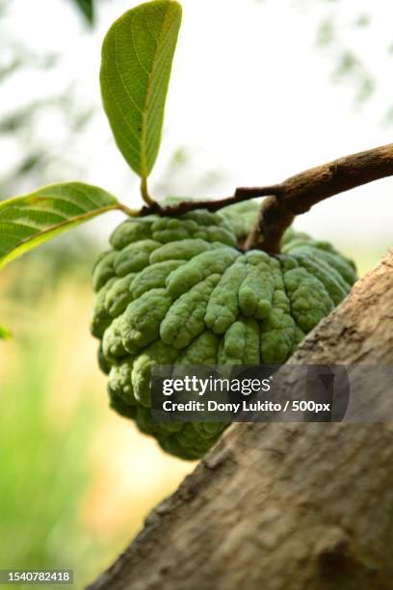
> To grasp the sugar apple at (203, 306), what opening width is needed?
7.6 cm
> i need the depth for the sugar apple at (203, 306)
31.5 cm
